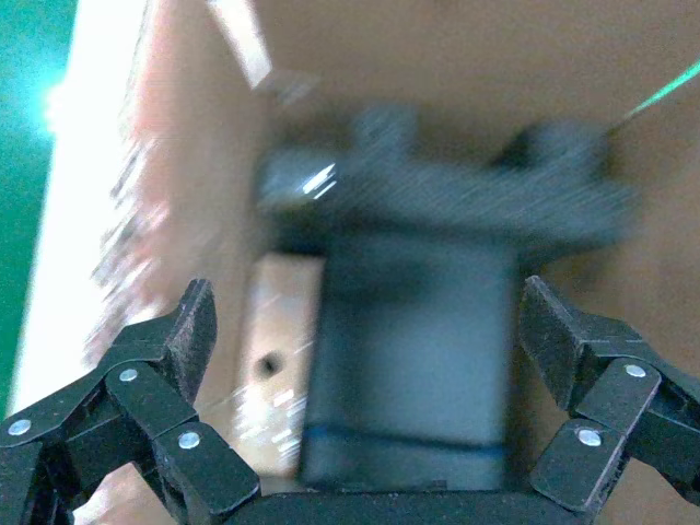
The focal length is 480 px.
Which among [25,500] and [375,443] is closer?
[25,500]

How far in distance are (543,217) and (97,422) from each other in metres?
0.30

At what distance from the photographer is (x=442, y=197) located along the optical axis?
0.32 metres

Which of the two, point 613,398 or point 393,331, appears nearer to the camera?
point 613,398

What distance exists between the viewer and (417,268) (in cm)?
41.0

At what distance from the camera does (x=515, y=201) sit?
0.33 metres

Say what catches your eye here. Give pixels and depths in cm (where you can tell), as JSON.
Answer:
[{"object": "dark foam block", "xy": [408, 361], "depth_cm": 40.6}, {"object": "box", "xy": [271, 350]}]

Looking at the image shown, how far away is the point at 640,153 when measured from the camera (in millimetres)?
311

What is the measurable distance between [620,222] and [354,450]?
0.868ft

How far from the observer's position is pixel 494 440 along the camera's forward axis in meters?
0.41

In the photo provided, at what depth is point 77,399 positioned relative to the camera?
9.7 cm

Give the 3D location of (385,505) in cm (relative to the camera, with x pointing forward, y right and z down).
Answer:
(7.1, 0.5, 3.7)

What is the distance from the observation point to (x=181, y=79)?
0.23 metres

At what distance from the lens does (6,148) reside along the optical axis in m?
0.36

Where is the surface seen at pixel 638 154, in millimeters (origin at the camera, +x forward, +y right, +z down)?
(313, 187, -70)

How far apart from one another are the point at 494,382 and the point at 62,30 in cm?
44.9

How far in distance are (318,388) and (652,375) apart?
0.32m

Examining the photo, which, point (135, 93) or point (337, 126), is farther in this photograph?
point (337, 126)
